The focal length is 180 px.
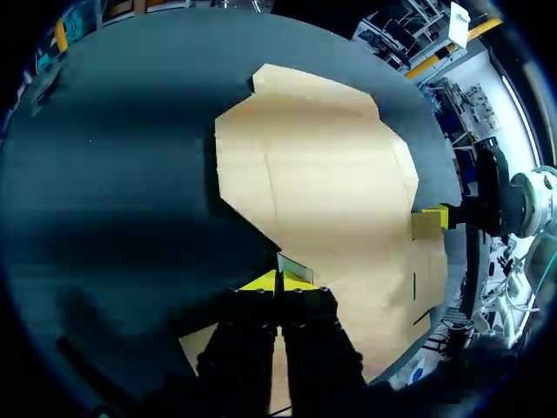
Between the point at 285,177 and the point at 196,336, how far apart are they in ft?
0.453

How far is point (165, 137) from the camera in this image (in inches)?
4.43

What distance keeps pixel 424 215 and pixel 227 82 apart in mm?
265

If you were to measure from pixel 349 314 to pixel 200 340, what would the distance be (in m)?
0.130

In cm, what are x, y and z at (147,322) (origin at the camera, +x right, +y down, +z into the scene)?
(-9.3, 8.3, 8.3)

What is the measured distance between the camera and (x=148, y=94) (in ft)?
0.360

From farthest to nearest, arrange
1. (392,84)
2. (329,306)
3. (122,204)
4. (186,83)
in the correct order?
(392,84) → (186,83) → (122,204) → (329,306)

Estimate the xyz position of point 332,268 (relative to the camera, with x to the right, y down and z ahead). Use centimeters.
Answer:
(4.4, 5.3, 14.2)

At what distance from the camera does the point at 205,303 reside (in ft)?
0.340

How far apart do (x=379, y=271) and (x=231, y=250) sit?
0.484 feet

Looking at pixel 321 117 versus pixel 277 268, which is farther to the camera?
pixel 321 117

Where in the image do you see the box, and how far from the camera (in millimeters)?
(332, 174), 158 millimeters

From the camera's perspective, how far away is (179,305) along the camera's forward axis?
96mm

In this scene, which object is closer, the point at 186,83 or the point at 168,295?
the point at 168,295

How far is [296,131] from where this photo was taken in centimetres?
15.3

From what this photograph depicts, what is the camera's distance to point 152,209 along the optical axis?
10.2 centimetres

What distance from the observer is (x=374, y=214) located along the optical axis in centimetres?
17.1

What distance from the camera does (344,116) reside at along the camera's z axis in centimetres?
18.3
